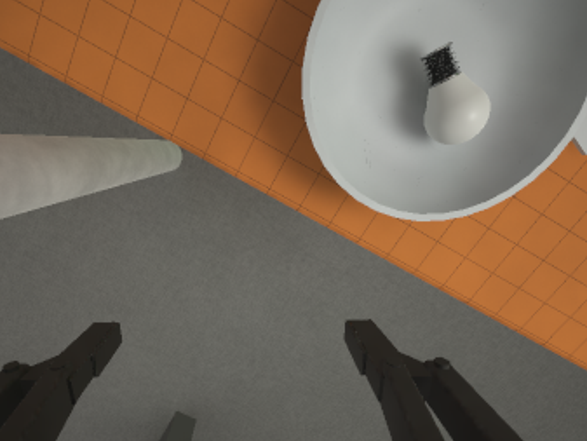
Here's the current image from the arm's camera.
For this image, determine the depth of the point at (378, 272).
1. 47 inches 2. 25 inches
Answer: 1
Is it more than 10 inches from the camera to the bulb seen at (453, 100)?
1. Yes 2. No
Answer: 2
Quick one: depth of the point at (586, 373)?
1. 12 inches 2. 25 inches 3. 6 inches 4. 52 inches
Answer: 4
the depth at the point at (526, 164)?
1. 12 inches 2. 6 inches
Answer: 2
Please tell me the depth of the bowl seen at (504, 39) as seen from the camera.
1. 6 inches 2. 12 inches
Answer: 1
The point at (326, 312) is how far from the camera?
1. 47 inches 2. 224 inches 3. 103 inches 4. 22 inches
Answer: 1
